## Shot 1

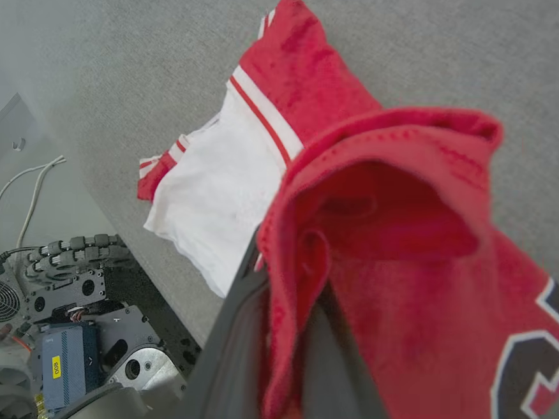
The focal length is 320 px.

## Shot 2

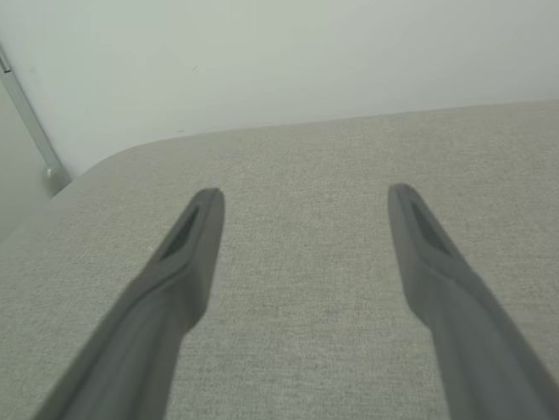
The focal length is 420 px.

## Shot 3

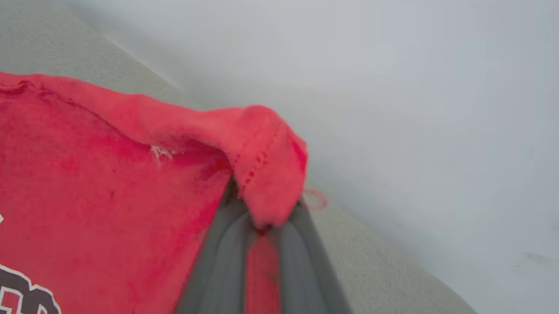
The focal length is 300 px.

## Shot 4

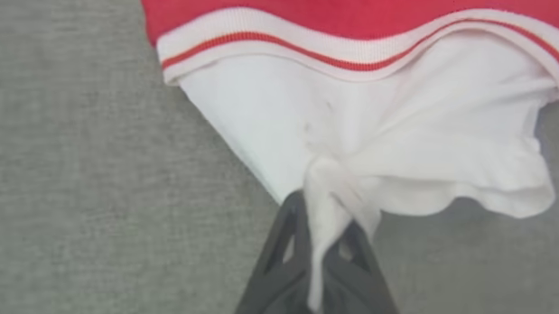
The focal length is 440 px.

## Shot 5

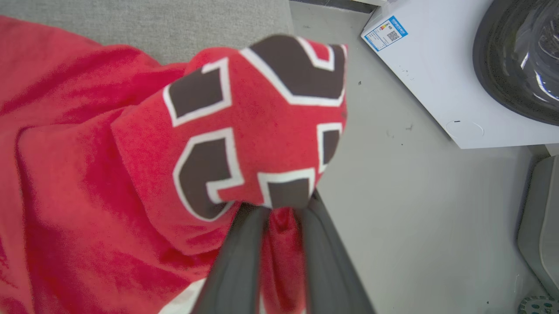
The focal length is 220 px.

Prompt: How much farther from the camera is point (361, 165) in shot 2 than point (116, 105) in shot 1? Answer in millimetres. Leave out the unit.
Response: 115

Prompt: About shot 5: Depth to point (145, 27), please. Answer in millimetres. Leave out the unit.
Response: 138

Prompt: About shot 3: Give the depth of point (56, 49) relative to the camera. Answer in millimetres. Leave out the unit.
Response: 420

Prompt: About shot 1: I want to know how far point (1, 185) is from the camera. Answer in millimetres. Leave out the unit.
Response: 779

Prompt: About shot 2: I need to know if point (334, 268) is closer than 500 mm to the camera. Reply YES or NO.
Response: YES

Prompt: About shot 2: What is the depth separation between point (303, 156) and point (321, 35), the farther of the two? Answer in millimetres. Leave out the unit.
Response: 203

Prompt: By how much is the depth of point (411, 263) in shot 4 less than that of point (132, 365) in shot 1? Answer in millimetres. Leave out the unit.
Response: 248

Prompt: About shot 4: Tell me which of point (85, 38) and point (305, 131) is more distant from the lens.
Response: point (85, 38)

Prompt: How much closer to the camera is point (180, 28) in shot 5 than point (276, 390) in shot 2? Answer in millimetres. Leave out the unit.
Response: 78

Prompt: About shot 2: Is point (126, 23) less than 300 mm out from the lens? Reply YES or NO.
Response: NO

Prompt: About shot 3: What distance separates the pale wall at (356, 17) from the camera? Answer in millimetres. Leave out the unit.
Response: 402

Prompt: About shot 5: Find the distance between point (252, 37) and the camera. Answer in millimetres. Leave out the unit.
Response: 175

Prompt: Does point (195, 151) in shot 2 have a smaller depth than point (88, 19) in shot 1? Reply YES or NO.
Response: NO

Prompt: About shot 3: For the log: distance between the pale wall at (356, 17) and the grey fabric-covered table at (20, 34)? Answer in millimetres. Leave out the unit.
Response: 497

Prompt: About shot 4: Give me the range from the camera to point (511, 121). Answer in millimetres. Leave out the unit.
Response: 151

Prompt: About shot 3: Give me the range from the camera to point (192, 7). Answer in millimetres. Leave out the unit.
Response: 514

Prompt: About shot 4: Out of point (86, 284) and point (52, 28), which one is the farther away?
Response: point (52, 28)

